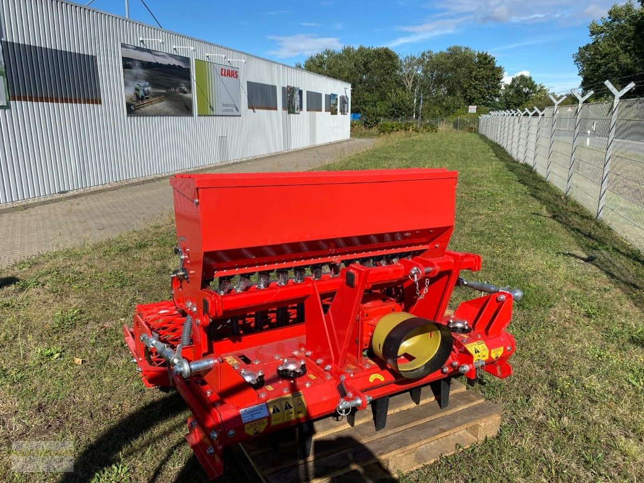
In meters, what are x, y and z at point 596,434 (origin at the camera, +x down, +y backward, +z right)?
(1.36, -3.33, 1.93)

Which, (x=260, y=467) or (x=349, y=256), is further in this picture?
(x=349, y=256)

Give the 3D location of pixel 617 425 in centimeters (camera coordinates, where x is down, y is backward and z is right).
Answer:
(133, -343, 214)

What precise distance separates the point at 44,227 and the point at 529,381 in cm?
901

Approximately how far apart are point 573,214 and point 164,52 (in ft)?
44.1

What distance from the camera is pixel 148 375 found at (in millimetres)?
3549

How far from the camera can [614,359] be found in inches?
170

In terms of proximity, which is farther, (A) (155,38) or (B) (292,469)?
(A) (155,38)

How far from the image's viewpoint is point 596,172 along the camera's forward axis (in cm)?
1007

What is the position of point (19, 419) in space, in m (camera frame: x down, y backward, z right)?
(1.29, -3.43, -2.19)

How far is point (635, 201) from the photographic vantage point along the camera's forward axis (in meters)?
7.84

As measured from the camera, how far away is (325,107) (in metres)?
35.8

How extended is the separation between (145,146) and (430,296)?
14.0m

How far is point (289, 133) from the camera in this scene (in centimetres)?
2812

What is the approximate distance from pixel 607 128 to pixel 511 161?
12.3m

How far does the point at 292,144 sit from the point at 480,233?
2157cm

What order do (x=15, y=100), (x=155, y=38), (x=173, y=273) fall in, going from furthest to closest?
1. (x=155, y=38)
2. (x=15, y=100)
3. (x=173, y=273)

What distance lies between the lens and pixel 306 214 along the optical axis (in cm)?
299

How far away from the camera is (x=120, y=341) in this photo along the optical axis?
4532mm

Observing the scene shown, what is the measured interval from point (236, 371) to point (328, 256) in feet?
3.30

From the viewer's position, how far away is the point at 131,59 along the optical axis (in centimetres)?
1443

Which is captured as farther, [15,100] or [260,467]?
[15,100]

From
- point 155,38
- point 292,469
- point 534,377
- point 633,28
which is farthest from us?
point 633,28
